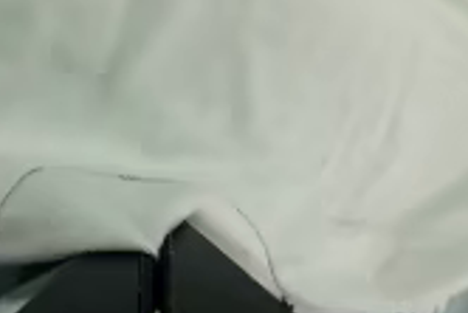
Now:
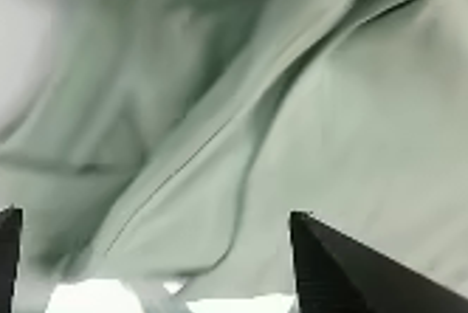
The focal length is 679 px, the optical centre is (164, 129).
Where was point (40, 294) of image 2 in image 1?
out of view
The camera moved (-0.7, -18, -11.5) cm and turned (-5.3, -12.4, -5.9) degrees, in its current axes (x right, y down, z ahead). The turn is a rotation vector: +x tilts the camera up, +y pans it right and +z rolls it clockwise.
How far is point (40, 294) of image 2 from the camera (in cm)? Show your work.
Same point in image 1: out of view, so can't triangulate
Estimated depth ≈ 25.5 cm
